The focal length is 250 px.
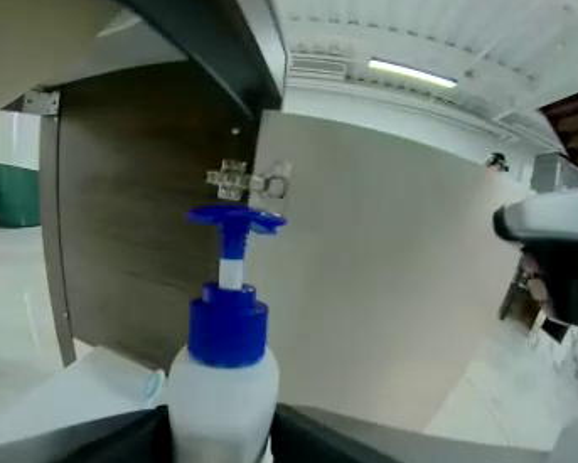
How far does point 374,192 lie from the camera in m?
0.290

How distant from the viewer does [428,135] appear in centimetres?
425.1

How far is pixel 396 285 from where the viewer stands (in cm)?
30.2

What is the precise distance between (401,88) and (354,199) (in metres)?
4.947

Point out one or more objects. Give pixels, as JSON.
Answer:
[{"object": "bottle", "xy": [224, 415]}]

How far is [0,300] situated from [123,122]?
1102 millimetres

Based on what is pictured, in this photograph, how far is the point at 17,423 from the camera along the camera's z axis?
15.6 cm

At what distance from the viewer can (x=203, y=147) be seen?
0.314m

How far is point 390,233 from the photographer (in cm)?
29.4

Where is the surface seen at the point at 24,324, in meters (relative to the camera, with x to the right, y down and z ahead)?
(-0.946, 0.302, 0.559)

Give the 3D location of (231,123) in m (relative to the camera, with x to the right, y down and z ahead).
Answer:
(-0.065, -0.134, 0.305)

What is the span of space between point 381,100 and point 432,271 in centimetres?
465.4

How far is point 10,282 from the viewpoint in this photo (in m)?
0.767

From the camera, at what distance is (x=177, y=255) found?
1.114 ft

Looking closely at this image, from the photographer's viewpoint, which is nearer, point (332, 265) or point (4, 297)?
point (332, 265)

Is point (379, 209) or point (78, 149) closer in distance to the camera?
point (379, 209)

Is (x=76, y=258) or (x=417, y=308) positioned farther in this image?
(x=76, y=258)
